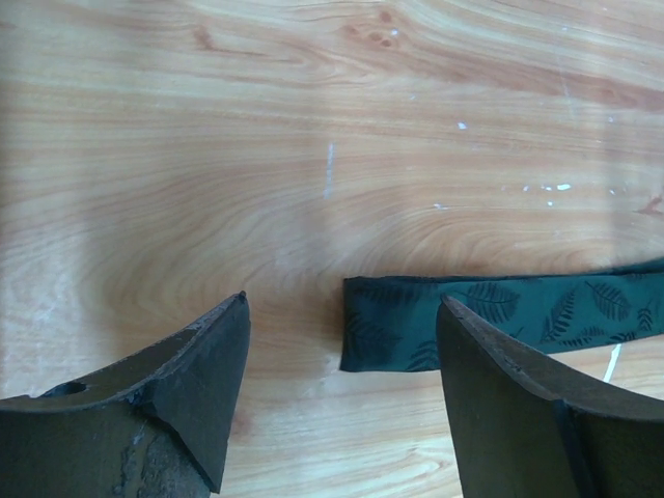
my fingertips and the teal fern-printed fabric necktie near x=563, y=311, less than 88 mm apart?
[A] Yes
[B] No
B
